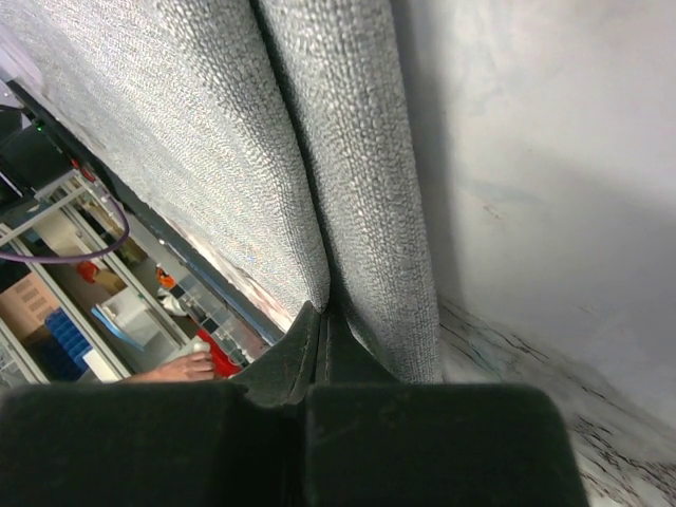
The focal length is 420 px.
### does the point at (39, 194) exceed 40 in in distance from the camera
nope

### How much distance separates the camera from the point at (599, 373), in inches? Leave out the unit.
2.9

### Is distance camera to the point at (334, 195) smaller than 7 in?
yep

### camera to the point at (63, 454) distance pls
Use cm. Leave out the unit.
3.1

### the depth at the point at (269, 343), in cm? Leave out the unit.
39.8

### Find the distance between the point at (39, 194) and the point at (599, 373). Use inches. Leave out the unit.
22.9

